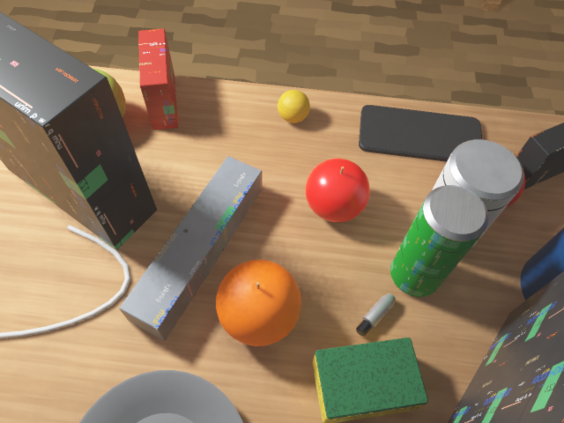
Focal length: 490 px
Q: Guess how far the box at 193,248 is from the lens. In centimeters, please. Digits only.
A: 48.0
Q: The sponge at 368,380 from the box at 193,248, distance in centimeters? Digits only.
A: 20.3
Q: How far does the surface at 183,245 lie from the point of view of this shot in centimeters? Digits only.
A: 48.1
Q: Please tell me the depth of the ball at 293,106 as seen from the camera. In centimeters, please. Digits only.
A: 58.2
